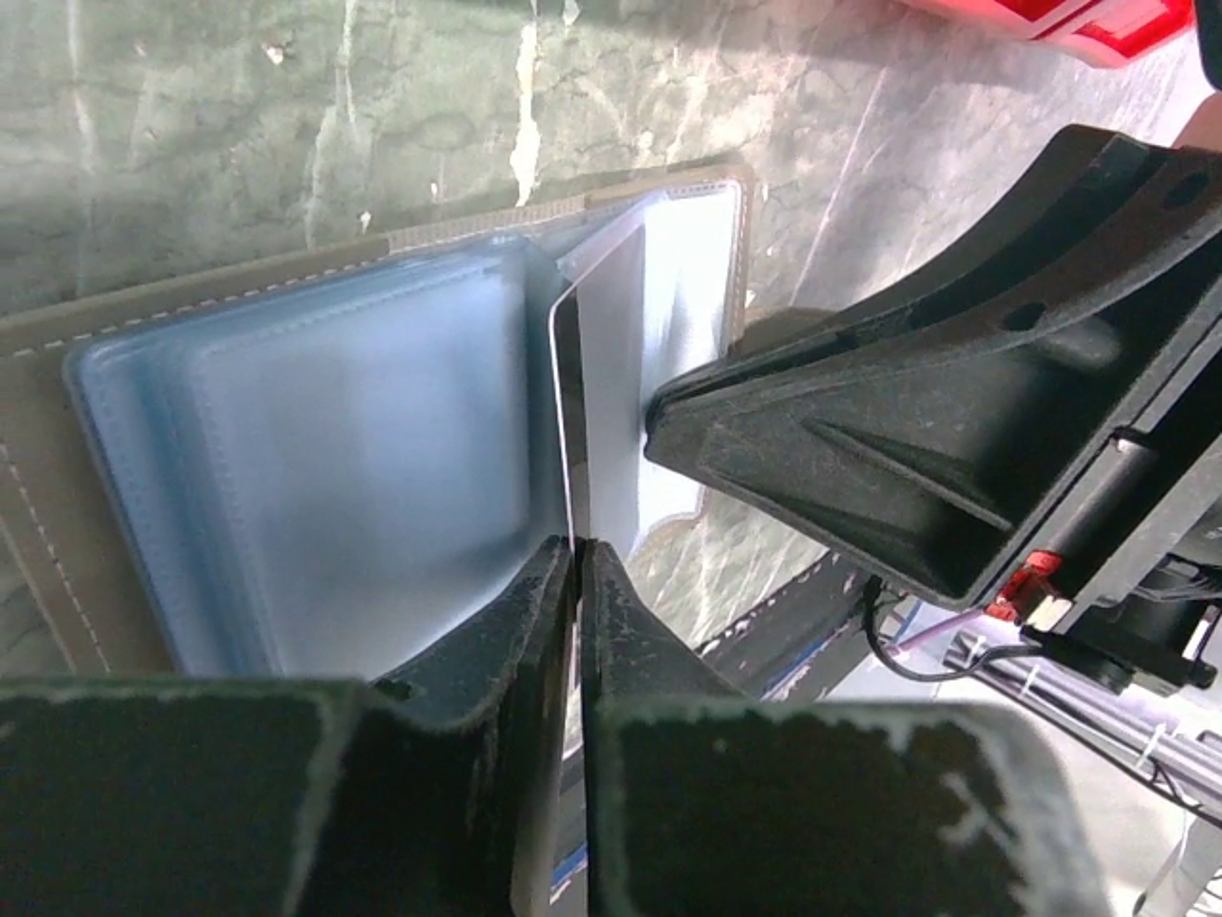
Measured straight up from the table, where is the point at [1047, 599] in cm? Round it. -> 10 cm.
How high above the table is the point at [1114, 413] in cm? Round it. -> 9 cm.
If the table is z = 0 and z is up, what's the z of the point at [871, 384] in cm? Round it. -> 5 cm.
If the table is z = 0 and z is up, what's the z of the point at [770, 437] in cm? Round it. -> 4 cm.
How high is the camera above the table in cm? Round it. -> 11 cm.
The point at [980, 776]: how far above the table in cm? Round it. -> 11 cm.
